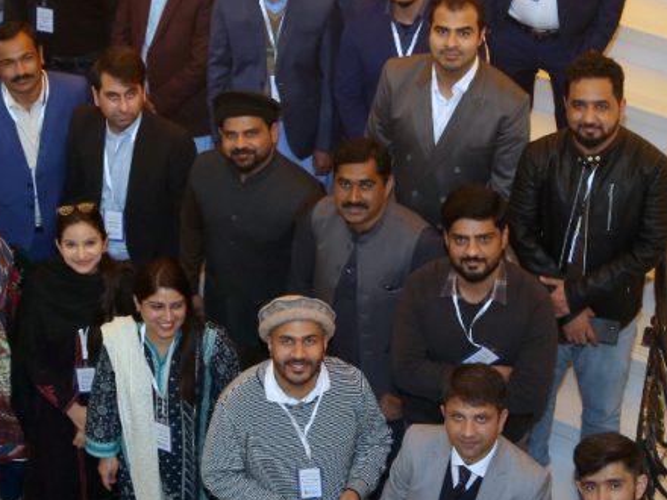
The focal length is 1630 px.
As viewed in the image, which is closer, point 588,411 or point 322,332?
point 322,332

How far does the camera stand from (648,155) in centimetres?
515

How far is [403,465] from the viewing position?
188 inches

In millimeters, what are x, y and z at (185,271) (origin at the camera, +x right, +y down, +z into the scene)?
(-479, 72, 5296)

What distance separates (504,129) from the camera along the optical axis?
17.7 feet

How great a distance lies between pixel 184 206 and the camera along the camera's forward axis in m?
5.47

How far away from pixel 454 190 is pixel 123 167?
3.75 ft

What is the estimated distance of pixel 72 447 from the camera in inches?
222

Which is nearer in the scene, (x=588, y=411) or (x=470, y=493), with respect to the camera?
(x=470, y=493)

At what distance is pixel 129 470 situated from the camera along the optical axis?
17.7 feet

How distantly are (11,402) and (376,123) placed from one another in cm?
157

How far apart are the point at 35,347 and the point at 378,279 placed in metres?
1.15

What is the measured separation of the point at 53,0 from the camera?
6.32 meters

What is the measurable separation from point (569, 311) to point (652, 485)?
2.30 ft

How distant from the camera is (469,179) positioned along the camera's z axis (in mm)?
5493

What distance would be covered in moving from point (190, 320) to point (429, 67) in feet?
3.92

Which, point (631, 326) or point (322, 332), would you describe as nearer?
point (322, 332)

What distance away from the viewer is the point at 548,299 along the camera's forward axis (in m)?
4.96

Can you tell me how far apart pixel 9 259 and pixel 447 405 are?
5.61ft

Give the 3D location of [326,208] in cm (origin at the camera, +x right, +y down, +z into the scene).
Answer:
(-2, -13, 517)

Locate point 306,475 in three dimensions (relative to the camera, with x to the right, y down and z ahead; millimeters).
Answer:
(-79, 654, 4801)
